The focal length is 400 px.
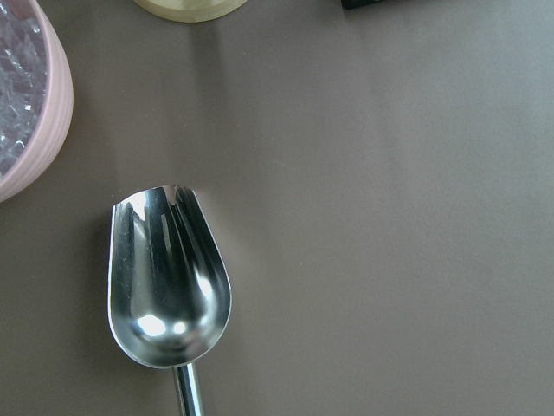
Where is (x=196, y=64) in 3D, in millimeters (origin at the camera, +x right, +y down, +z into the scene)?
(-73, -127, 359)

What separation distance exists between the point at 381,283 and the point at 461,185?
0.11m

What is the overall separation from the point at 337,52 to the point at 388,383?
0.970ft

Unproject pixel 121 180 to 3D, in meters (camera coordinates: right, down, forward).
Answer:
(-0.139, -0.023, 0.355)

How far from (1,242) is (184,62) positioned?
0.23 m

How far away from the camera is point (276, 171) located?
0.36 meters

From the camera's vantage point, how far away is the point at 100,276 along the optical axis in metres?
0.35

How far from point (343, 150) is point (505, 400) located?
0.857 ft

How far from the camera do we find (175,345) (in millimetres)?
323

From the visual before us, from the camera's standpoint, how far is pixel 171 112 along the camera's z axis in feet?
1.17

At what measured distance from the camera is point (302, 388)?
0.35 meters

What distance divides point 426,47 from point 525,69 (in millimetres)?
91

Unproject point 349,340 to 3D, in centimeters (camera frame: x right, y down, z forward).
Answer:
(6.2, 11.7, 35.0)

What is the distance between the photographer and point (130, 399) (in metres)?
0.35

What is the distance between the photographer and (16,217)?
35.4cm

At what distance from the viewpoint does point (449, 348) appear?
350mm

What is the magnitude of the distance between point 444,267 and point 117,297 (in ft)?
0.91

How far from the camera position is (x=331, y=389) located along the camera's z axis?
34.9cm
